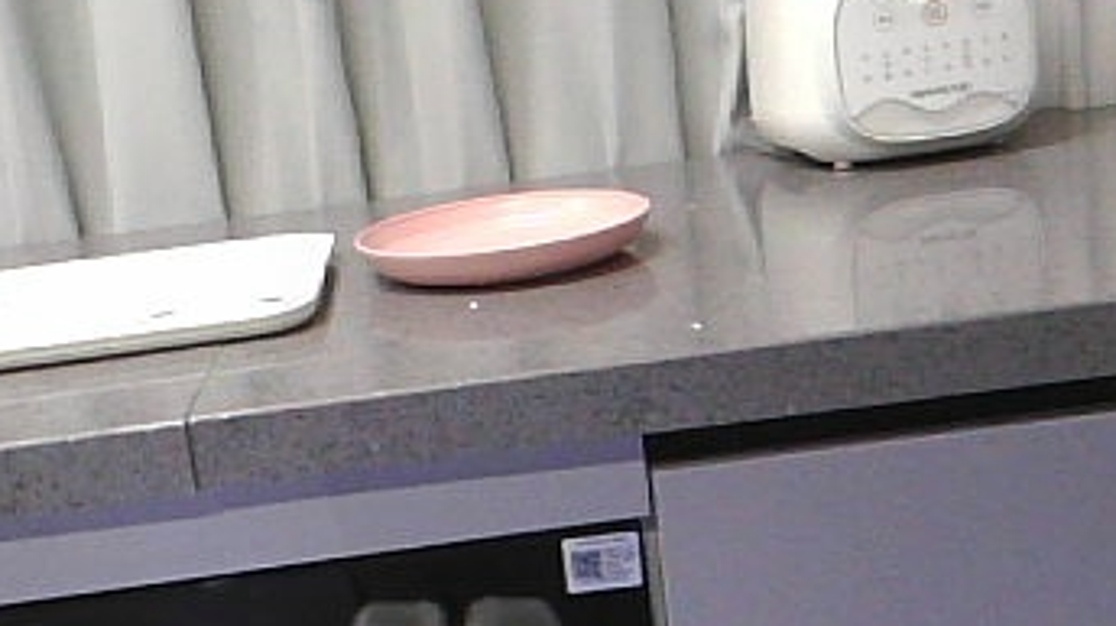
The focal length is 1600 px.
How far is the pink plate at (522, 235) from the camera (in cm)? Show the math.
Physical size: about 17.9 cm
Edge pixels: (367, 259), (646, 216)
Size in pixels = sqrt((646 - 367)^2 + (259 - 216)^2) = 282 px
Distance from the camera = focal length * physical size / size in pixels = 1600 * 17.9 / 282 = 101.6 cm
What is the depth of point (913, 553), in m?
0.840
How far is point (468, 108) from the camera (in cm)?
140.6
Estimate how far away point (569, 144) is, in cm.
143.5
